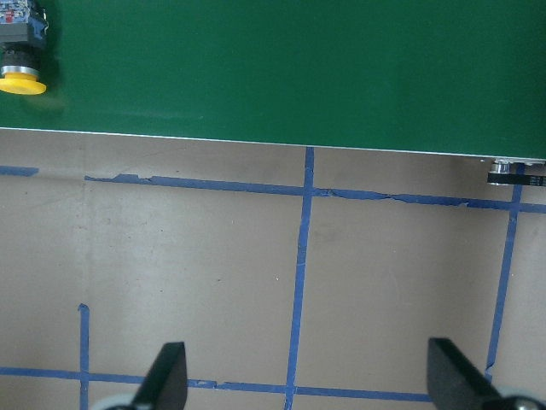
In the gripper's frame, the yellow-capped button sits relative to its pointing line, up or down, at 142 millimeters up.
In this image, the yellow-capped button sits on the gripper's left.
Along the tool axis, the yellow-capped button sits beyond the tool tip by 196 millimeters.
